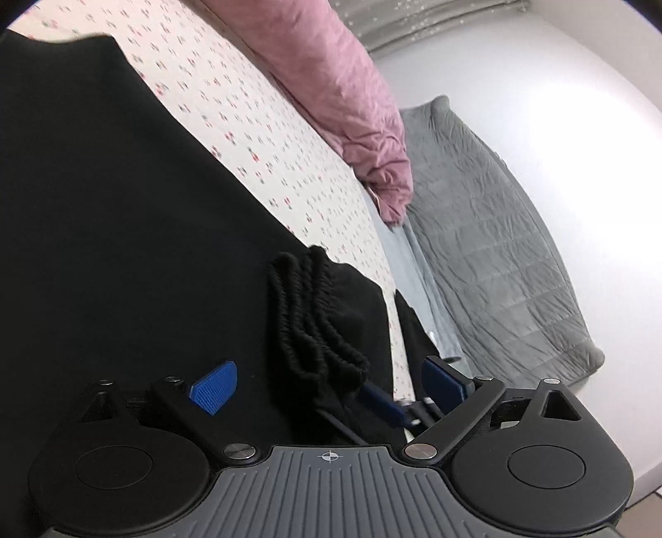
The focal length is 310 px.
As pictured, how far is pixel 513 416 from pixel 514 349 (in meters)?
1.147

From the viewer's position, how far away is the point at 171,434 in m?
0.061

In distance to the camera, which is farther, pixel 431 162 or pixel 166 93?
pixel 431 162

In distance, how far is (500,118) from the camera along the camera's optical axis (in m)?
1.437

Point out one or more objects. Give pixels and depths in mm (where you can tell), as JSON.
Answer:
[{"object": "cherry-print bed sheet", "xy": [289, 137]}, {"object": "grey quilt", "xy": [497, 248], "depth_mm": 1169}, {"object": "waistband", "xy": [314, 323]}]

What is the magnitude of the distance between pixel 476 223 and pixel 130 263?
1362mm

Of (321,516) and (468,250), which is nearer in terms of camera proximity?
(321,516)

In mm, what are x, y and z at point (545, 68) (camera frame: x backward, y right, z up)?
(-1350, 1492, 1518)

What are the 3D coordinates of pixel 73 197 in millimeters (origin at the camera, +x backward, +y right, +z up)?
(-95, -112, 39)

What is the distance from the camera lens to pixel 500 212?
1222mm

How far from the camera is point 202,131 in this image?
0.743ft

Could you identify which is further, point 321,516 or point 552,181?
point 552,181

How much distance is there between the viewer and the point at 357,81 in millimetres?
620

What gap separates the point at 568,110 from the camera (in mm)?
1238

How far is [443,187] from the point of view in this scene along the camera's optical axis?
1.347 m

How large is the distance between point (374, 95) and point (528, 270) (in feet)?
3.019

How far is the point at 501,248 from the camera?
1163 mm

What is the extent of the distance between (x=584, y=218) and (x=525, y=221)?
0.372 m
